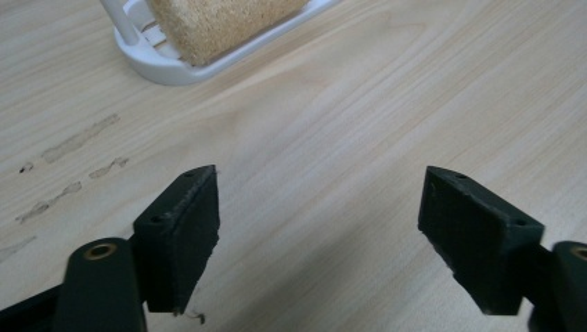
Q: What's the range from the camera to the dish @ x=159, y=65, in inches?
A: 6.0 in.
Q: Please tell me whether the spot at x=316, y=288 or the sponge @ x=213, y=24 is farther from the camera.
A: The sponge @ x=213, y=24.
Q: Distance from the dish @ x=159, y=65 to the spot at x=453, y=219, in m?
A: 0.148 m.
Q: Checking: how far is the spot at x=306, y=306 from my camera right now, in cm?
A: 12.2 cm.
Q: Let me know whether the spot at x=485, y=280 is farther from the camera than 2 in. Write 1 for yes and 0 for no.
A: 1
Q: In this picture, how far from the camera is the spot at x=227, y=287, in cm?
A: 12.4 cm.
